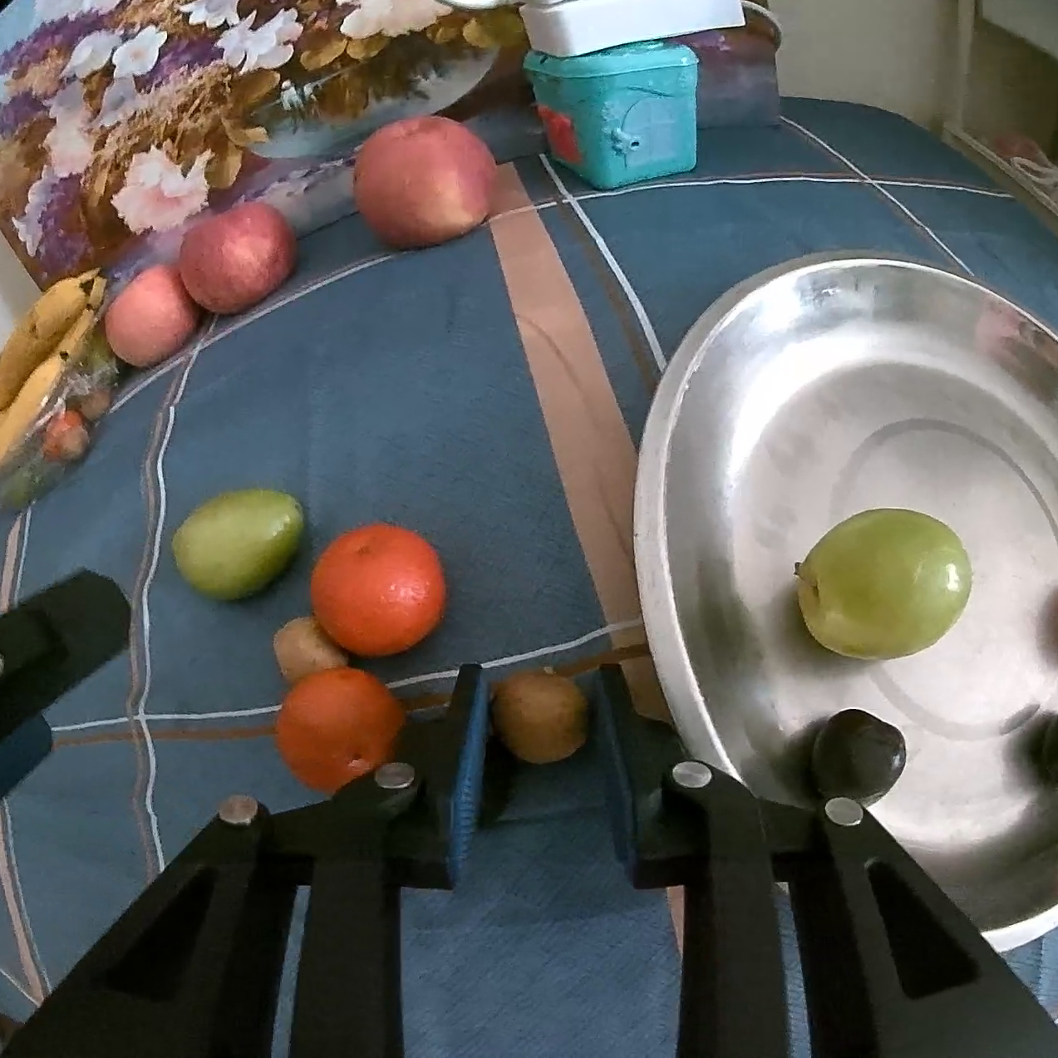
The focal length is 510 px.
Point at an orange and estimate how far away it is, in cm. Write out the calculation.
Pixel: (377, 583)
Edges: (371, 525), (385, 655)
Size in the image = sqrt((385 - 371)**2 + (655 - 525)**2) = 131 px
Physical size ~ 3.7 cm
Depth = focal length * physical size / size in the image = 510 * 3.7 / 131 = 14.4 cm
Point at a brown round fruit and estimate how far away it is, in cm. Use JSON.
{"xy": [538, 711], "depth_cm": 11.6}
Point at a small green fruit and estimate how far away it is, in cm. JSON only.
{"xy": [885, 583], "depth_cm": 9.9}
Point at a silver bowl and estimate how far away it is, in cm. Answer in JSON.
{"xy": [834, 388], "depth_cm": 15.6}
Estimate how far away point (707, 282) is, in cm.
18.2
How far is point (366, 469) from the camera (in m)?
0.179
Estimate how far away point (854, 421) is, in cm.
15.1
